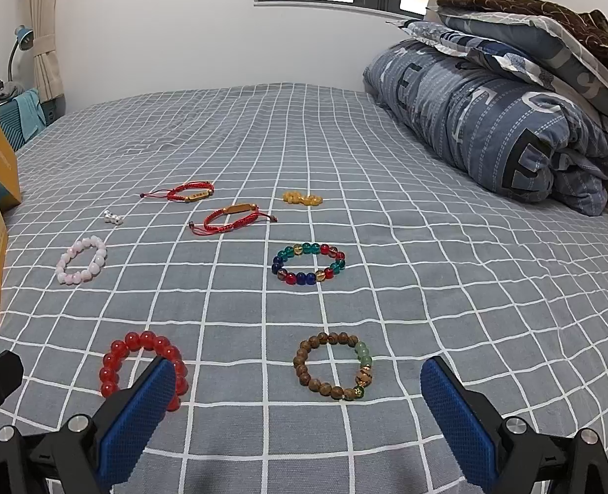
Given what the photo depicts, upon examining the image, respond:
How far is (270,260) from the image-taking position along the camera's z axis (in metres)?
0.301

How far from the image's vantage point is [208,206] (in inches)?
15.38

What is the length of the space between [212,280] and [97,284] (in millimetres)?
124

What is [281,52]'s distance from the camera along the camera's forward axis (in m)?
1.056

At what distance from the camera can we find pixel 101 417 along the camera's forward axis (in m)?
0.062

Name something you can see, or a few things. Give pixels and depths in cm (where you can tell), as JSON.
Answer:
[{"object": "brown wooden bead bracelet", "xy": [333, 365]}, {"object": "yellow charm", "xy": [301, 199], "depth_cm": 41.1}, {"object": "multicoloured glass bead bracelet", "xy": [309, 263]}]

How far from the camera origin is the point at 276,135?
2.435 feet

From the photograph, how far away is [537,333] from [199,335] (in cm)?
30.7

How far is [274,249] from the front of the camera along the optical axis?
1.036 feet

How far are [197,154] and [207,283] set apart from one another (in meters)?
0.438

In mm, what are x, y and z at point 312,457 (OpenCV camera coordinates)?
(5, 121, 144)

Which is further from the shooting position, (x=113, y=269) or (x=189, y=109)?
(x=189, y=109)

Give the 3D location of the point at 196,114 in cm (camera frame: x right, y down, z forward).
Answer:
(-36.2, -45.9, 91.9)

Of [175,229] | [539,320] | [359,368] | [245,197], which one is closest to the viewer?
[359,368]

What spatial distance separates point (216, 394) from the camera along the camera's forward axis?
17.8 cm

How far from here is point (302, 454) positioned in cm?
14.6

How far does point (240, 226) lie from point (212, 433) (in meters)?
0.238

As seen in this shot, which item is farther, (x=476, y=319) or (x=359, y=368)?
(x=476, y=319)
